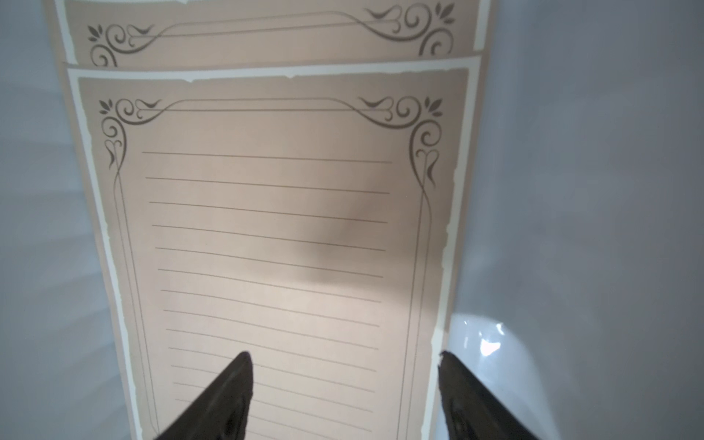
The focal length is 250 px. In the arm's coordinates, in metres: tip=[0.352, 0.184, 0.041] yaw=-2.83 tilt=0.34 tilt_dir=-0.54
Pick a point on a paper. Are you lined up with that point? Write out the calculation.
Paper: at (277, 191)
Spot straight below the gripper: (358, 321)
Gap right in the image ≈ -0.039 m
Gap up in the image ≈ 0.058 m
Image right, in the arm's axes = (cos(yaw), sin(yaw)) = (cos(-2.83), sin(-2.83)) = (-0.952, -0.307)
Image up, in the arm's axes = (-sin(yaw), cos(yaw)) = (0.307, -0.952)
Move = gap right × image right + gap up × image up = -0.039 × (-0.952, -0.307) + 0.058 × (0.307, -0.952) = (0.055, -0.043) m
Goal = tip + move = (0.352, 0.184) + (0.055, -0.043) = (0.407, 0.141) m
Length of the move = √(0.055² + (-0.043)²) = 0.070 m
Lined up (within 0.02 m)? 0.070 ≥ 0.02, so no
